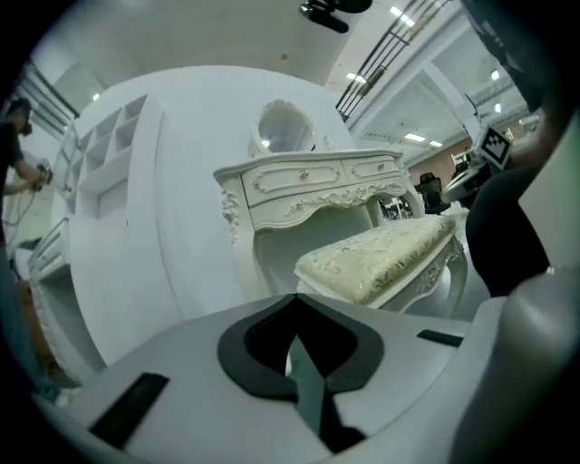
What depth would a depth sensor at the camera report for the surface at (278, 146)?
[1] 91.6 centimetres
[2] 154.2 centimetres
[1] 91.6 centimetres
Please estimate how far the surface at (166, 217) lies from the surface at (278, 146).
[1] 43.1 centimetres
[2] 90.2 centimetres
[2] 90.2 centimetres
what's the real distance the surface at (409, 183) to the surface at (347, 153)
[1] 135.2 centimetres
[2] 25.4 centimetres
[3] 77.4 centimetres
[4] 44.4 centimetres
[4] 44.4 centimetres
